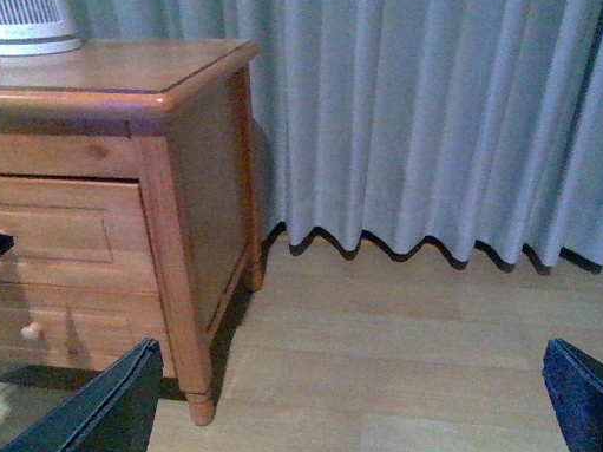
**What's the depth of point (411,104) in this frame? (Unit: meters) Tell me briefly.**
The z-distance from the camera to point (411,104) is 0.938 meters.

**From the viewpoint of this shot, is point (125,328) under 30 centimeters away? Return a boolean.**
false

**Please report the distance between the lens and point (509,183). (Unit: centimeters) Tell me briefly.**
Along the camera's viewing axis, point (509,183) is 99.2 centimeters out.

